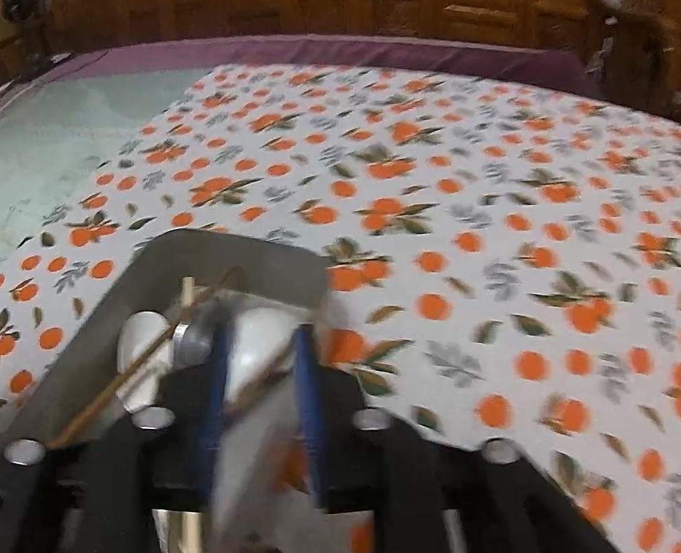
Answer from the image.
For this image, determine the depth of point (203,36).
Options: 59.2 cm | 121.4 cm | 249.0 cm | 28.9 cm
121.4 cm

Point (211,4) nearer to the lens than point (468,432)?
Options: No | Yes
No

Report the depth difference of point (41,38) with respect to point (475,294).
Options: 20.8 cm | 102.8 cm | 60.4 cm | 35.5 cm
102.8 cm

How far would I have to move to get from point (42,468) to point (246,520) in a straight line?
Options: 14.4 cm | 6.7 cm | 9.8 cm
14.4 cm

Depth ordering question: point (42,468) in front of point (246,520) relative to the camera?
Options: No | Yes
Yes

Taking depth into account, what's the distance between point (203,36) and point (211,4)?
Options: 12.2 cm | 23.7 cm
12.2 cm

Please determine how far apart point (468,432) and point (475,294) are.
Options: 9.9 cm | 18.6 cm | 5.3 cm
9.9 cm

